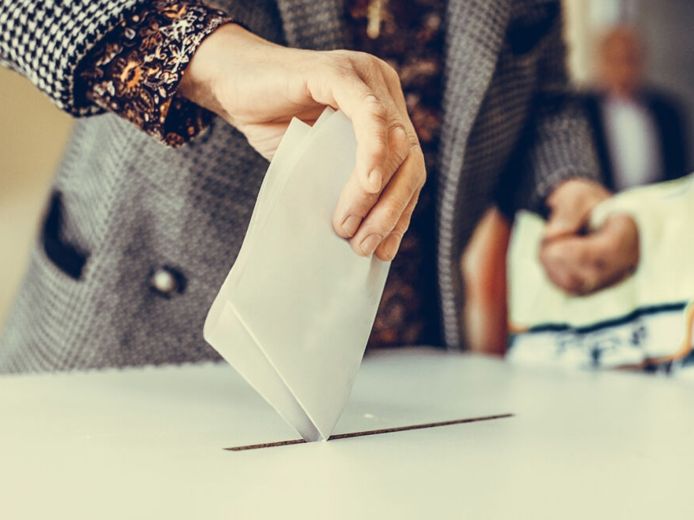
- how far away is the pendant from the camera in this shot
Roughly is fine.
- 924 mm
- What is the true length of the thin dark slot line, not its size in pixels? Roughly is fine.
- 156 mm
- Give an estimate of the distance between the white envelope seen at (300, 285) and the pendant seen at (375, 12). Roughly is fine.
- 350 mm
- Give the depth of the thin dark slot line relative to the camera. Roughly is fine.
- 678 mm
